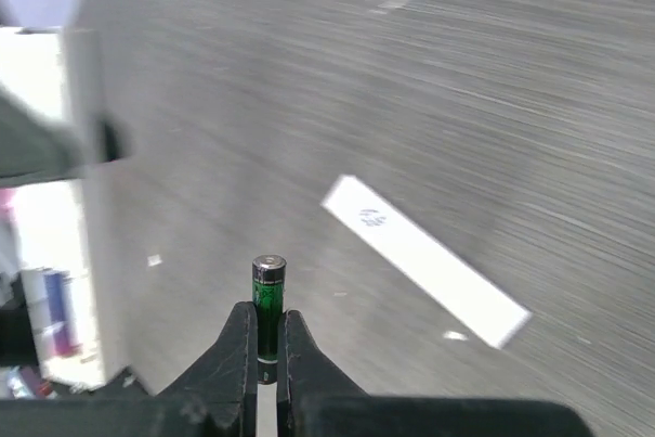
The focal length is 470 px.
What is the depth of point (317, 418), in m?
0.034
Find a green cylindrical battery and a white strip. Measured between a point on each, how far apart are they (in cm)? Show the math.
Green cylindrical battery: at (270, 265), depth: about 13.6 cm
White strip: at (483, 308), depth: about 28.2 cm
Difference across the image: about 12.8 cm
Depth difference = 28.2 - 13.6 = 14.6 cm
Total distance = sqrt(difference across the image^2 + depth difference^2) = sqrt(12.8^2 + 14.6^2) = 19.4 cm
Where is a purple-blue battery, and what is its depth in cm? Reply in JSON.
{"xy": [56, 333], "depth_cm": 20.9}
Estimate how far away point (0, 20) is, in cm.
20.2
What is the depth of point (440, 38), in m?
0.319
